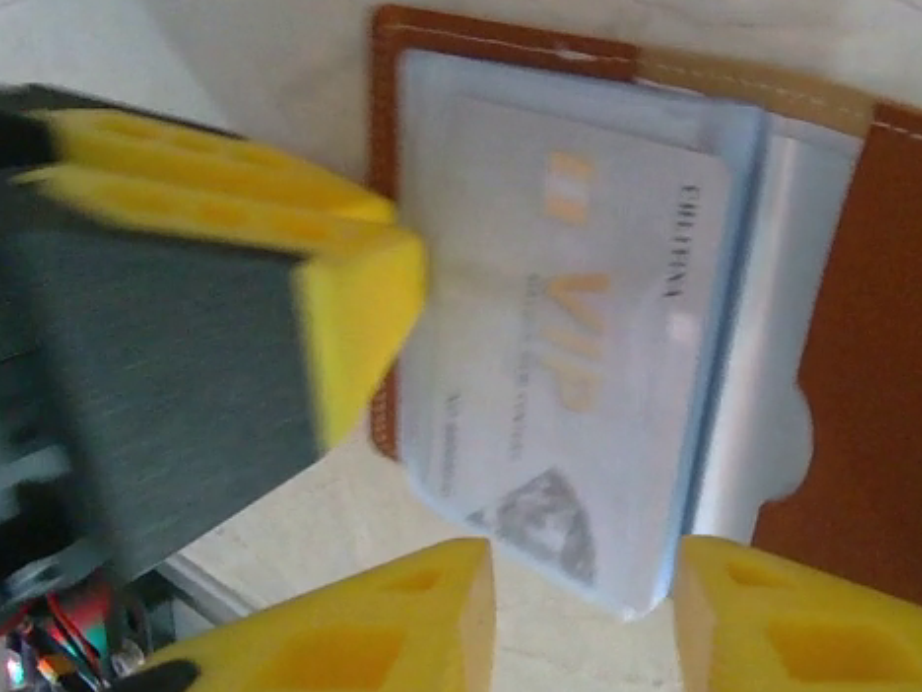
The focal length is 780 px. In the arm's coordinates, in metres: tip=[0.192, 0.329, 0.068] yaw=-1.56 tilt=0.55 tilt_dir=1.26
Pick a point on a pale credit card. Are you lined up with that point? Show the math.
Pale credit card: pixel (560, 361)
Going straight down, the gripper lands at: (723, 414)
Error right in the picture ≈ -0.028 m
Error up in the picture ≈ 0.007 m
Picture right, in the arm's axes = (cos(yaw), sin(yaw)) = (cos(-1.56), sin(-1.56)) = (0.011, -1.000)
Picture up, in the arm's axes = (-sin(yaw), cos(yaw)) = (1.000, 0.011)
Move = error right × picture right + error up × picture up = -0.028 × (0.011, -1.000) + 0.007 × (1.000, 0.011) = (0.007, 0.028) m
Goal = tip + move = (0.192, 0.329) + (0.007, 0.028) = (0.199, 0.357) m
Length of the move = √(0.007² + 0.028²) = 0.029 m
Lined up (within 0.02 m)? 0.029 ≥ 0.02, so no
